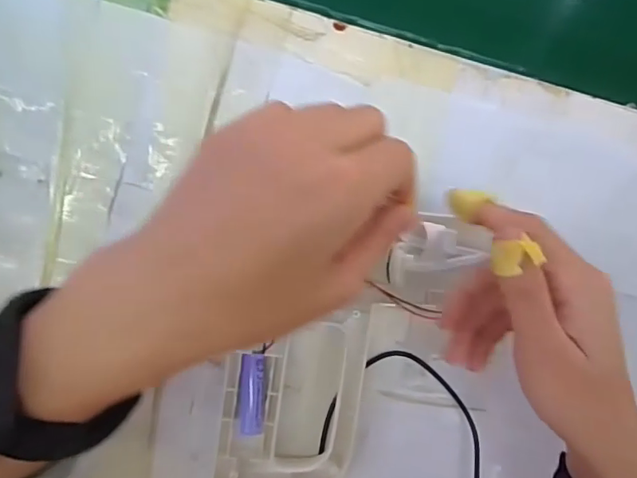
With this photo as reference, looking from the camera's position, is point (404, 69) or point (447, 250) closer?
point (447, 250)

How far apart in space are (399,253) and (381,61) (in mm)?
136

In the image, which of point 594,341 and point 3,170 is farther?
point 3,170

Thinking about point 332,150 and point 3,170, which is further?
point 3,170

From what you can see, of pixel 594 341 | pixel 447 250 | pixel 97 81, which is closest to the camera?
pixel 594 341

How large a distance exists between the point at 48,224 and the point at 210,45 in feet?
0.49

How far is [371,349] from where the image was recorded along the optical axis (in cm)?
34.7

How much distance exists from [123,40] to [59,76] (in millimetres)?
44

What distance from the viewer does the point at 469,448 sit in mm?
338

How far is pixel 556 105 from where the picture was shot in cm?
35.8

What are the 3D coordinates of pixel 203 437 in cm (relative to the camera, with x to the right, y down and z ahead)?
(-7.5, 13.3, 34.6)

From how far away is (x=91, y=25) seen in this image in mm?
345

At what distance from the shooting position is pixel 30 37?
13.60 inches

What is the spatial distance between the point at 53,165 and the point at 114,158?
0.04 metres

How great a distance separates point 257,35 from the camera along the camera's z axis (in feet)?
1.17

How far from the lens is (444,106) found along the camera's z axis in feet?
1.16

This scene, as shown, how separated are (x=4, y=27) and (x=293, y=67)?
169 mm

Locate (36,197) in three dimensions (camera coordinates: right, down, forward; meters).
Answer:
(-0.170, -0.024, 0.344)

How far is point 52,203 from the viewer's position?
34.4 centimetres

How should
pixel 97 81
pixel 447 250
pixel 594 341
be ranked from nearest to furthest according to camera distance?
1. pixel 594 341
2. pixel 447 250
3. pixel 97 81

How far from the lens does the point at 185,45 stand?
35.3cm

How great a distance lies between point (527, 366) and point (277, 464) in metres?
0.18

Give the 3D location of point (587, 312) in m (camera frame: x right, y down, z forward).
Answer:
(0.124, 0.034, 0.228)
